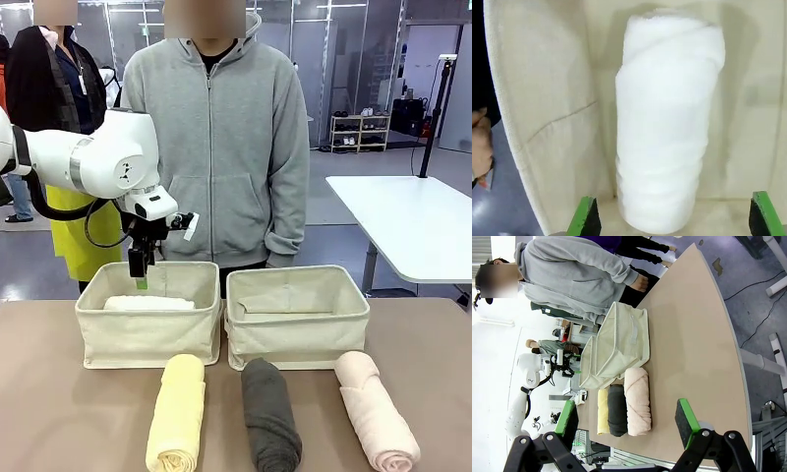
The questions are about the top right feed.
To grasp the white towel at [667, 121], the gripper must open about 3.1 inches.
